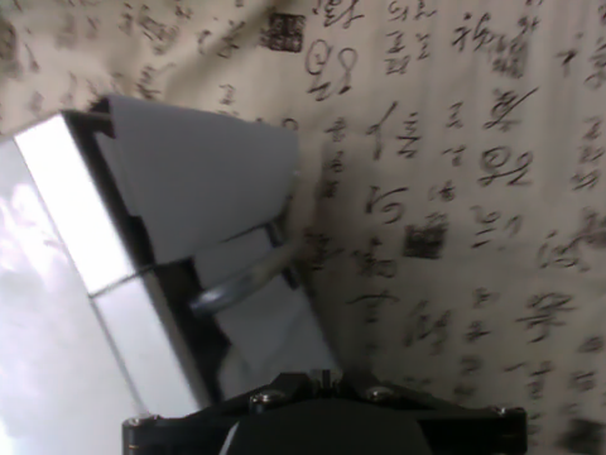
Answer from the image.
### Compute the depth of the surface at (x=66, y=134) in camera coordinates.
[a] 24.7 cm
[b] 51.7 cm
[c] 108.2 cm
a

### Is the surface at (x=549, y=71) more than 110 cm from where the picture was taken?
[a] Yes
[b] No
b

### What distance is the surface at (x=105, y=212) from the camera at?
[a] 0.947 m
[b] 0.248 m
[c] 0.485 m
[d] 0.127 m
b

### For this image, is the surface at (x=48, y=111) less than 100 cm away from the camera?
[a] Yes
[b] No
a

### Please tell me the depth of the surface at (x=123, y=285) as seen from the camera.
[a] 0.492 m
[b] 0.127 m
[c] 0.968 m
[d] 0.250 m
d

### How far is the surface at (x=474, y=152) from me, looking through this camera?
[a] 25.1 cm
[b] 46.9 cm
b

